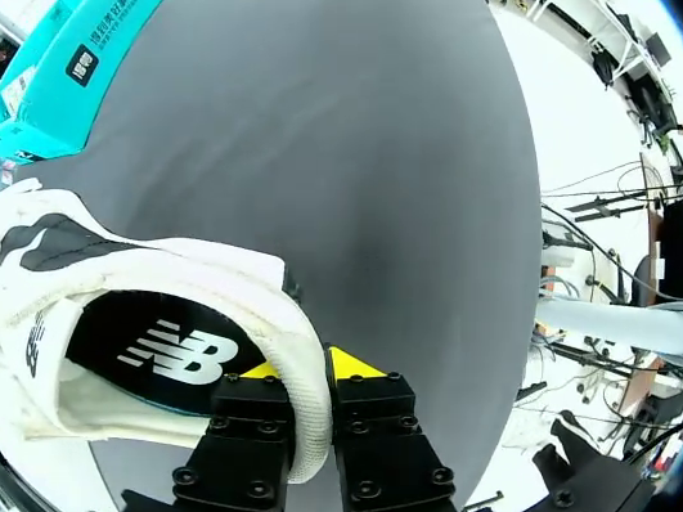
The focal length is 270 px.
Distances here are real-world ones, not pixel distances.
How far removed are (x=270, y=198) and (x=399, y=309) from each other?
179 mm

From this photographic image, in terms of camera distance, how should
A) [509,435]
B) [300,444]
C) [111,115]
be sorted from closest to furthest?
[300,444] < [111,115] < [509,435]

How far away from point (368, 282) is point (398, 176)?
0.389ft

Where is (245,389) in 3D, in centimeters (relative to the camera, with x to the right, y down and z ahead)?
(-3.0, 4.4, 7.7)

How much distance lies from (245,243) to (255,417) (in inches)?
8.75

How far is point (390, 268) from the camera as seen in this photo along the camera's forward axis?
28.2 cm

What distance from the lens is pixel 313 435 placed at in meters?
0.076

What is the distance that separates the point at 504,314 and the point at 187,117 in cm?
46.8

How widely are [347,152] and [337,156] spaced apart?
0.012 metres

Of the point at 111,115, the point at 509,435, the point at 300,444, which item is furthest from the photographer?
the point at 509,435

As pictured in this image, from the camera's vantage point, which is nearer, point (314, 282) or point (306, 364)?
point (306, 364)

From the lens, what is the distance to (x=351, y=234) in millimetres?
279

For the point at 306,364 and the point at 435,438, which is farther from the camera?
the point at 435,438

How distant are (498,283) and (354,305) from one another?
181 mm

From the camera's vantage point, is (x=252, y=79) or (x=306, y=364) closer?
(x=306, y=364)

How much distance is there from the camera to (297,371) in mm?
82

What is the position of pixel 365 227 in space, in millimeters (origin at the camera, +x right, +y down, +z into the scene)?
(26, -30, 281)

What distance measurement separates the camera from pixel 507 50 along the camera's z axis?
31.4 cm

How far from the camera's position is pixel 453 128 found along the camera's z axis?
29.4 centimetres

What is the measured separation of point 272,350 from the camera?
8.3 cm

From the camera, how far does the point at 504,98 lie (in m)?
0.306

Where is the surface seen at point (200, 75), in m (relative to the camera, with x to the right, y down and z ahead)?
(-0.184, -0.244, 0.269)

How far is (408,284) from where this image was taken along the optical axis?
11.14 inches
